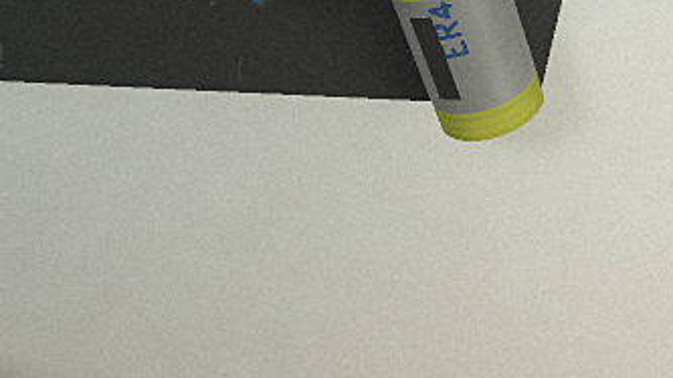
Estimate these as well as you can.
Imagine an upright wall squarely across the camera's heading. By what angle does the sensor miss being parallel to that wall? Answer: 57 deg
